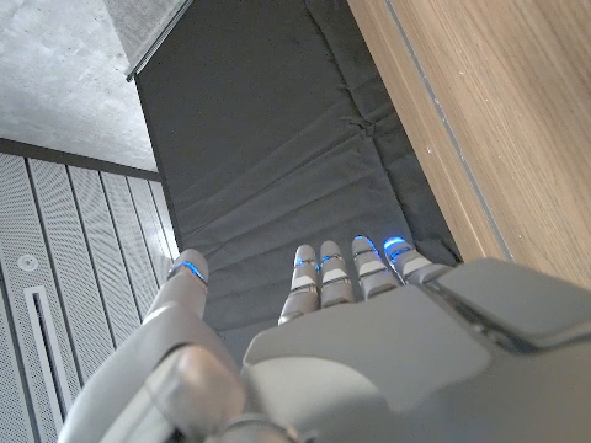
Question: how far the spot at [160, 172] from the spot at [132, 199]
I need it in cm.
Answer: 89.7

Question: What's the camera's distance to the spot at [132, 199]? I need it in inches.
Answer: 70.0

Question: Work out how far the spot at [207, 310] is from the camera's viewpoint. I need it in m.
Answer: 0.950

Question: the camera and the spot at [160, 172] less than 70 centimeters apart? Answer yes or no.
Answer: no

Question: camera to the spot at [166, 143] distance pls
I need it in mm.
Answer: 1084

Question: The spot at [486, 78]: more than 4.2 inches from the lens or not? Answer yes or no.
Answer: yes

